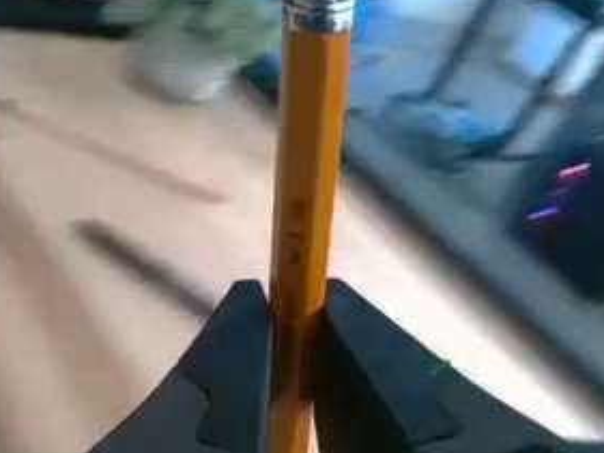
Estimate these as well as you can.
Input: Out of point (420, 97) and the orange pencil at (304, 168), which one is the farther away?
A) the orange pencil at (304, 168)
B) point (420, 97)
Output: B
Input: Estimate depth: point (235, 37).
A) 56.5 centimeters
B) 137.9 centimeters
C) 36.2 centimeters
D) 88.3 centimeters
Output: A
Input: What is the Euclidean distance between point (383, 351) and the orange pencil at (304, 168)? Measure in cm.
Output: 2.4 centimeters
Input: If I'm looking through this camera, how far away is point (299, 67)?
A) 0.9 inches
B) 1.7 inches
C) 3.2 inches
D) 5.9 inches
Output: C
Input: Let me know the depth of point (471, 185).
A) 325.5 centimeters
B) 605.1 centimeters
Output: A
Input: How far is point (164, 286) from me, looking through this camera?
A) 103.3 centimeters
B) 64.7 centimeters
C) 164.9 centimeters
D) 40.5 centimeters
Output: D
